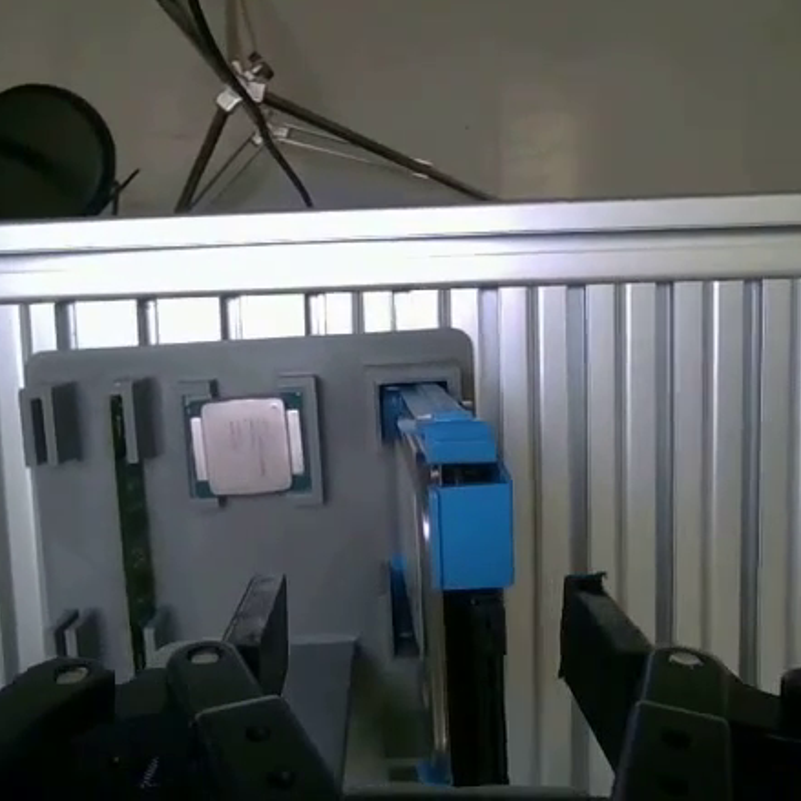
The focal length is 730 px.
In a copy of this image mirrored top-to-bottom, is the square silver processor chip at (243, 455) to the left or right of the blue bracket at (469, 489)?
left
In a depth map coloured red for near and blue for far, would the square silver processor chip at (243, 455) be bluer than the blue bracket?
yes
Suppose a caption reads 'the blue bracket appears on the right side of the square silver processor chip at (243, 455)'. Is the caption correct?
yes
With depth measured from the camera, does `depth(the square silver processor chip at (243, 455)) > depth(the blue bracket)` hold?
yes
